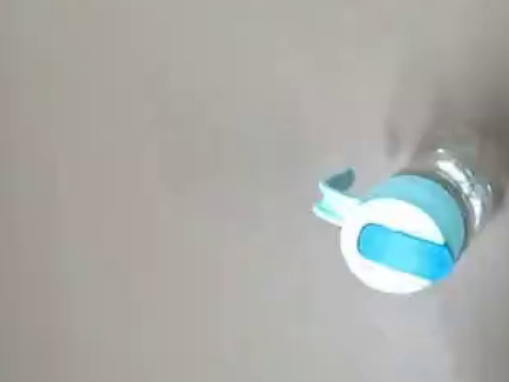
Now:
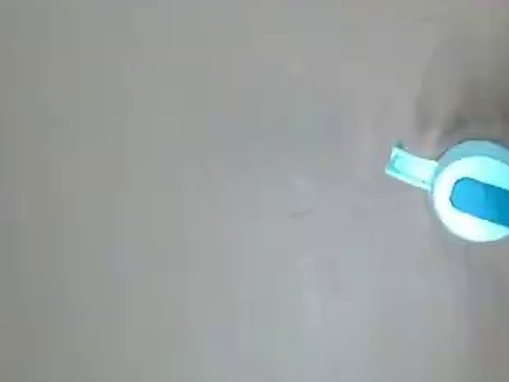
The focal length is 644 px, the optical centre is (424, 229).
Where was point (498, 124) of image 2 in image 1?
[473, 139]
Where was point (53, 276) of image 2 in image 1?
[46, 292]
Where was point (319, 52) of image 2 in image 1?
[285, 67]
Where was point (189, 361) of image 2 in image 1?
[172, 380]
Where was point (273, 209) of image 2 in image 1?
[245, 230]
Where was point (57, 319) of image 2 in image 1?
[51, 334]
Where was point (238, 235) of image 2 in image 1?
[213, 256]
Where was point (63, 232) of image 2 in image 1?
[53, 249]
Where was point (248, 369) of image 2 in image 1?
out of view
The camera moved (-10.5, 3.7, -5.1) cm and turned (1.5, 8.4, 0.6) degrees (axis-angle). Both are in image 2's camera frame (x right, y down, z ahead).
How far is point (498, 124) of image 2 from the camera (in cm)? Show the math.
In image 1: (473, 139)
Lens distortion: small
With the camera's turn undone = (473, 139) rotated by (-1.5, -8.4, -0.6) degrees = (378, 156)
Disparity in x = 378 − 498 = -120 px
Pixels from centre = 378 − 424 = -46 px
Depth = (focal length × move right − pixels from centre × move ahead) ÷ disparity = (644 × (-10.5) − (-46) × (-5.1)) ÷ (-120) = (-6762 − 234.6) ÷ (-120) = -6996.6 ÷ (-120) = 58.3 cm
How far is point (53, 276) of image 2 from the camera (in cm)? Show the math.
In image 1: (46, 292)
Lens distortion: small
With the camera's turn undone = (46, 292) rotated by (-1.5, -8.4, -0.6) degrees = (-95, 322)
Disparity in x = -95 − 53 = -148 px
Pixels from centre = -95 − 424 = -519 px
Depth = (focal length × move right − pixels from centre × move ahead) ÷ disparity = (644 × (-10.5) − (-519) × (-5.1)) ÷ (-148) = (-6762 − 2646.9) ÷ (-148) = -9408.9 ÷ (-148) = 63.6 cm
